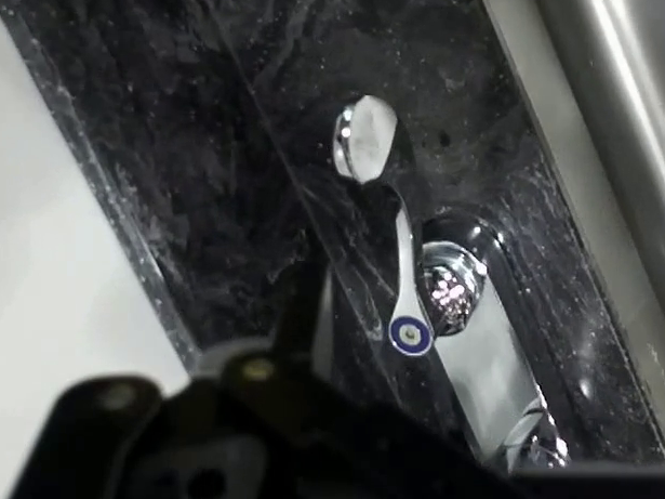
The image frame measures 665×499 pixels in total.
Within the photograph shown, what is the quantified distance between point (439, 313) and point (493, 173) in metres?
0.067

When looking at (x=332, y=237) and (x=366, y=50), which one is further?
(x=332, y=237)

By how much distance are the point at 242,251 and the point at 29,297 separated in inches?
3.76

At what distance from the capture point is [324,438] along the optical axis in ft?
0.309

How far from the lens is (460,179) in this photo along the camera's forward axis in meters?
0.343

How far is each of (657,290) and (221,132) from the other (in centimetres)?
25.5

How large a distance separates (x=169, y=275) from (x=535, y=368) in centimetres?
17.1

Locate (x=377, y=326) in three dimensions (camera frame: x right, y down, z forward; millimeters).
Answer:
(23, 38, 393)

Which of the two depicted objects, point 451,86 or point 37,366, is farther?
point 451,86

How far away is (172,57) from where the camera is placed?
0.334m

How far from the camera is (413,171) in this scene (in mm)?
351

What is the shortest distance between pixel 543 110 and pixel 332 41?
0.097 metres

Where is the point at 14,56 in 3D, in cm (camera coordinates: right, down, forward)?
(-11.0, -6.7, 28.2)

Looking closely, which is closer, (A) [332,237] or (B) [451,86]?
(B) [451,86]

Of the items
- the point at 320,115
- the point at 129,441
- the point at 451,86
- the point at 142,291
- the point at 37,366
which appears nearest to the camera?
the point at 129,441

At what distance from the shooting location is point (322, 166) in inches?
14.63

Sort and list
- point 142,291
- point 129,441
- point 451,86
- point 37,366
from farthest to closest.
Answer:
point 451,86
point 142,291
point 37,366
point 129,441

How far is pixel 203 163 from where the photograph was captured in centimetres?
33.3

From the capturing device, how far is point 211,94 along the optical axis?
34.8 cm

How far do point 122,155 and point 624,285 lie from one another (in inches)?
9.26

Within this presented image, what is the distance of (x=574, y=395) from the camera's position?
0.359 meters

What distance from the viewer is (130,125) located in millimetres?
306

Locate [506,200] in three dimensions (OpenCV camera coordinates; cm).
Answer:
(7.5, -2.1, 33.8)
